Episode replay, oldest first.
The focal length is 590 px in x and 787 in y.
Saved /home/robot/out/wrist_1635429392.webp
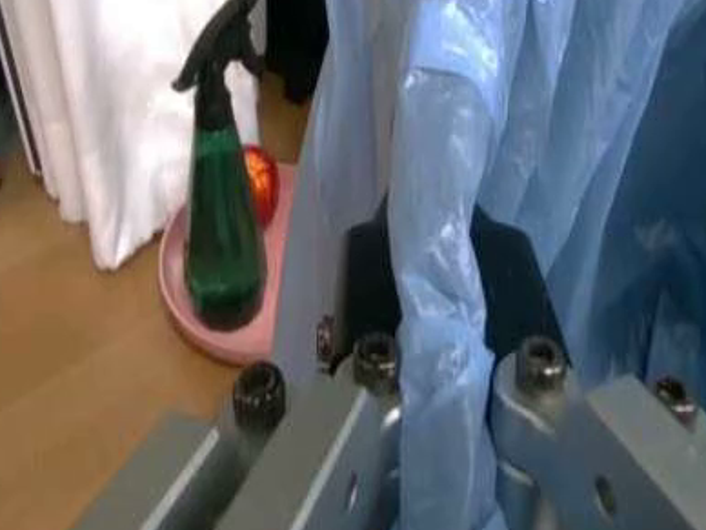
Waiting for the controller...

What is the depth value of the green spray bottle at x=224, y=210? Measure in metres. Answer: 0.527
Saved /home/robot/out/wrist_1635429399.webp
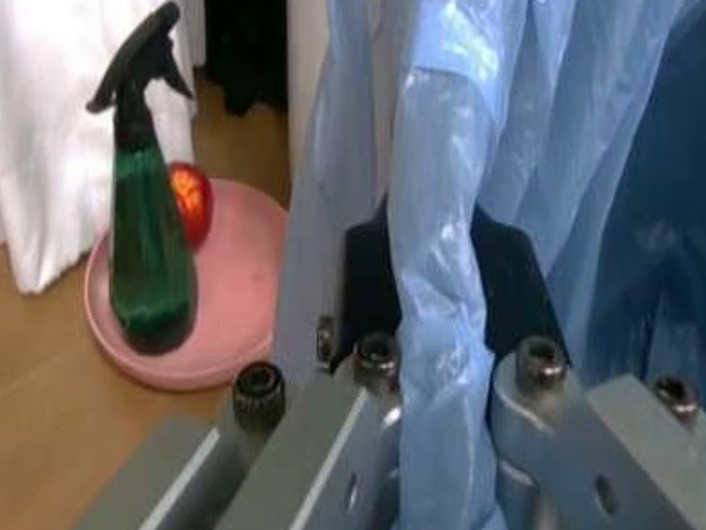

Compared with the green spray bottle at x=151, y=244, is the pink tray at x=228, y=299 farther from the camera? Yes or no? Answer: Yes
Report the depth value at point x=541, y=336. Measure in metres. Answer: 0.099
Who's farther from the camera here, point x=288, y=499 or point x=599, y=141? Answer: point x=599, y=141
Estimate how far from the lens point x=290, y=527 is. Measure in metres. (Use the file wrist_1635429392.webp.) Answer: 0.071
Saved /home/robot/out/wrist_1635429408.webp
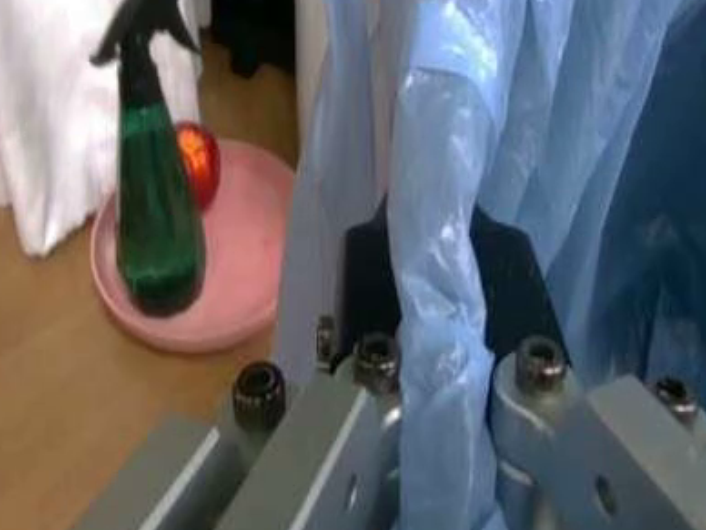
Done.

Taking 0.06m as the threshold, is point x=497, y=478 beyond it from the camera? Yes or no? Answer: Yes
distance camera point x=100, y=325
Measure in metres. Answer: 0.556
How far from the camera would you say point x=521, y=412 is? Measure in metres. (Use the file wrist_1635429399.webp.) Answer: 0.089
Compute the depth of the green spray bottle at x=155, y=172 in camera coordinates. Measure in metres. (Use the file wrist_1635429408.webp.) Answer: 0.492
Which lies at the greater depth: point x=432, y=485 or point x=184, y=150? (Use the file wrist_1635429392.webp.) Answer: point x=184, y=150
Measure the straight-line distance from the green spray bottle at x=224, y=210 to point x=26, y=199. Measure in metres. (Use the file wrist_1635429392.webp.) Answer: 0.296
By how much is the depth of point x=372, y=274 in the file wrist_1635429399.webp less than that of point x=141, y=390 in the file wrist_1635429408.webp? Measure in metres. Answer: 0.408
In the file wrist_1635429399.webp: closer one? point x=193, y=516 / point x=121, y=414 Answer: point x=193, y=516
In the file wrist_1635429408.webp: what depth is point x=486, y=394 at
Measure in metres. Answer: 0.093
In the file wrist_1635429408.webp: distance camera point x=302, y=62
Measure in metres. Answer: 0.605
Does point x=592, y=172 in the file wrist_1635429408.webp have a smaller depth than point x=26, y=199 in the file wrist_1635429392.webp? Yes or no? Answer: Yes
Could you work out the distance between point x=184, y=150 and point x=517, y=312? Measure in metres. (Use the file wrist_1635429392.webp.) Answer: 0.556
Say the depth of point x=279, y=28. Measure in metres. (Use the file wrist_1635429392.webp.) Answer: 0.845
